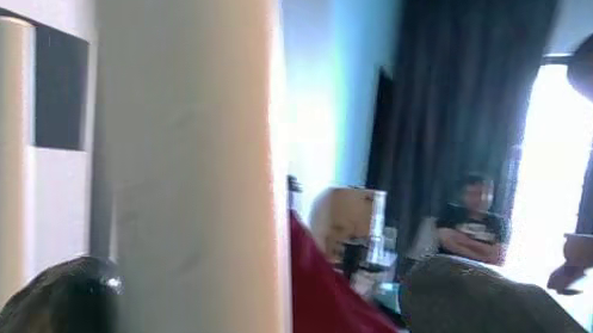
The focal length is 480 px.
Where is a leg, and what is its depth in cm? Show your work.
Pixel: (192, 239)
Endpoints: (117, 241), (284, 232)
Size in pixels = sqrt((284 - 117)**2 + (241 - 232)**2) = 167 px
Physical size ~ 2.8 cm
Distance from the camera = focal length * physical size / size in pixels = 480 * 2.8 / 167 = 8.0 cm
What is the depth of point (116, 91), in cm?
7.3
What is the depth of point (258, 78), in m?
0.073
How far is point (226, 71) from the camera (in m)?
0.070
